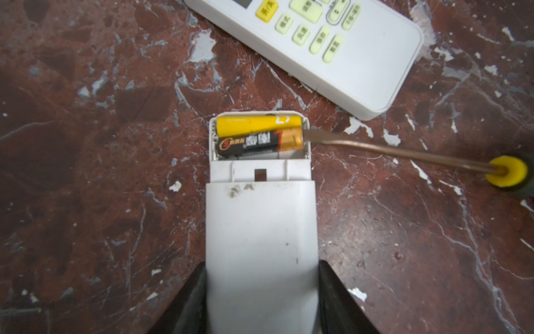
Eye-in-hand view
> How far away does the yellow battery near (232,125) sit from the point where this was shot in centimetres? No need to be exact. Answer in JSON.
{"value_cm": 10}
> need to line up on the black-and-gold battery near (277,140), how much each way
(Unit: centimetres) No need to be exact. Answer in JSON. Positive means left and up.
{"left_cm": -1, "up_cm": 6}
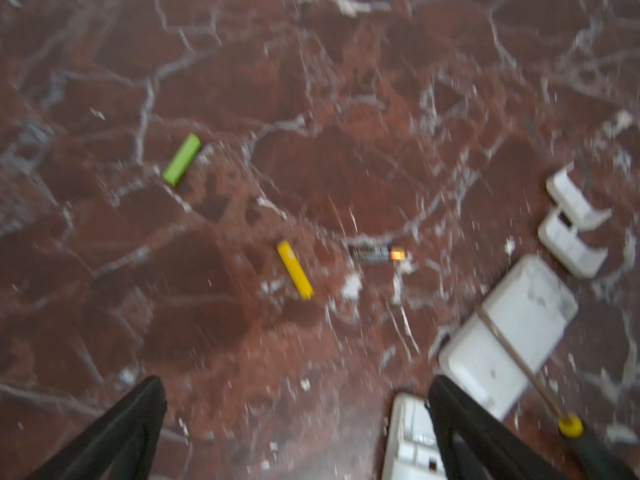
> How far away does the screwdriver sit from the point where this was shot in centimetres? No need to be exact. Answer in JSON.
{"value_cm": 19}
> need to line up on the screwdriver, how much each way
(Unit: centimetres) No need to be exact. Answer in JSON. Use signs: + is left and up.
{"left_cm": -21, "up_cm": -13}
